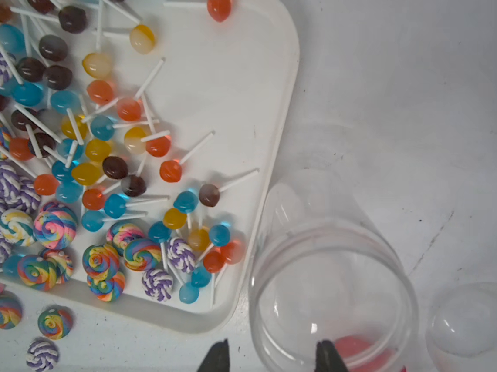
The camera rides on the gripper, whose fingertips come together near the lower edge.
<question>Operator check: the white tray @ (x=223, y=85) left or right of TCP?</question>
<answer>Left.</answer>
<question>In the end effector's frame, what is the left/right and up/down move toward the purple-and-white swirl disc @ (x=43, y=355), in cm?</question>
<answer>Left by 18.9 cm, down by 13.3 cm.</answer>
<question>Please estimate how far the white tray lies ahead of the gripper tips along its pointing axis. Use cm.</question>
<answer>13.2 cm.</answer>
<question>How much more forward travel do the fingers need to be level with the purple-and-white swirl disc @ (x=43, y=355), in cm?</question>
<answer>9.5 cm.</answer>
